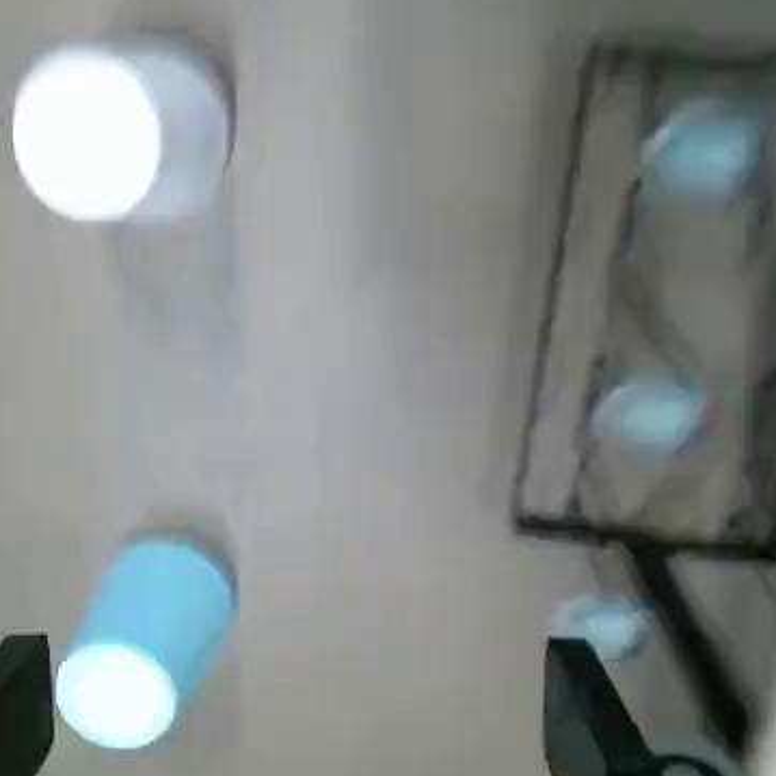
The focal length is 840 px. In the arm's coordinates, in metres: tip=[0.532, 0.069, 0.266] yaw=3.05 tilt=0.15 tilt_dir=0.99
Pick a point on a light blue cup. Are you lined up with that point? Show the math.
Light blue cup: at (158, 614)
Spot straight below the gripper: (376, 346)
Offset right in the picture ≈ -0.104 m
Offset up in the picture ≈ -0.124 m
Picture right, in the arm's axes = (cos(yaw), sin(yaw)) = (cos(3.05), sin(3.05)) = (-0.996, 0.091)
Picture up, in the arm's axes = (-sin(yaw), cos(yaw)) = (-0.091, -0.996)
Move = offset right × picture right + offset up × picture up = -0.104 × (-0.996, 0.091) + (-0.124) × (-0.091, -0.996) = (0.115, 0.114) m
New position = tip + move = (0.532, 0.069) + (0.115, 0.114) = (0.647, 0.183) m
Length of the move = √(0.115² + 0.114²) = 0.162 m
Lined up (within 0.02 m)? 0.162 ≥ 0.02, so no
